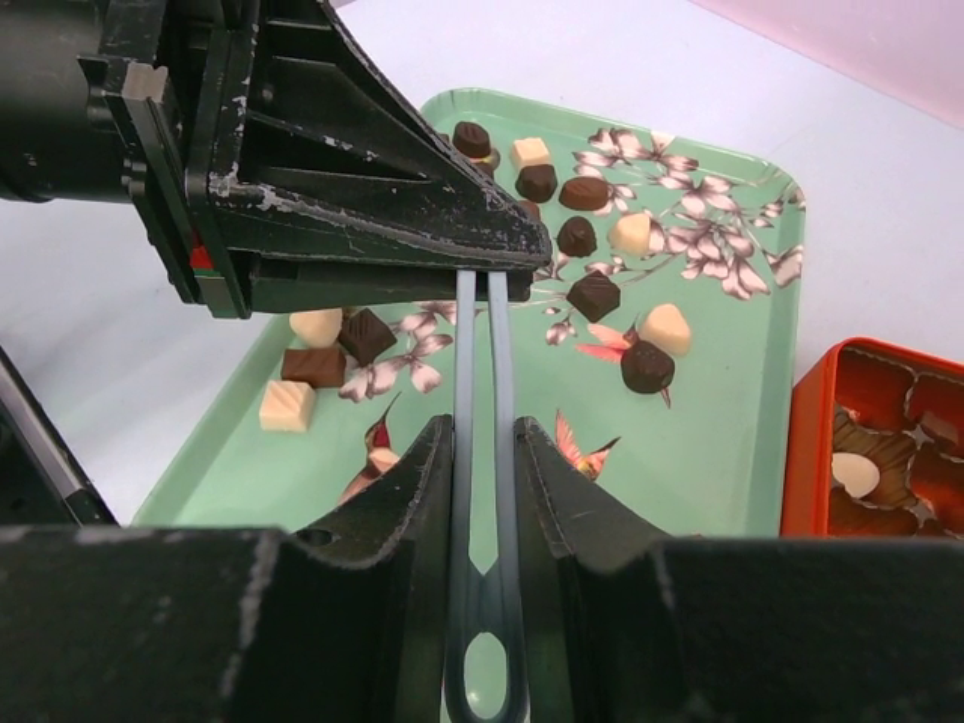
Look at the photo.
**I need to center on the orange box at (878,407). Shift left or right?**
right

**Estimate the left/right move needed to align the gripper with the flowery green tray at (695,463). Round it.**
right 12 cm

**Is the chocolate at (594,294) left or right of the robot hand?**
right

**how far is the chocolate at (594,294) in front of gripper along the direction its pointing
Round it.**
roughly 19 cm

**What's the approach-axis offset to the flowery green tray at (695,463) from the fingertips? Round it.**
roughly 9 cm

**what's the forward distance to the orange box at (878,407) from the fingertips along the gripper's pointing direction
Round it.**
roughly 11 cm

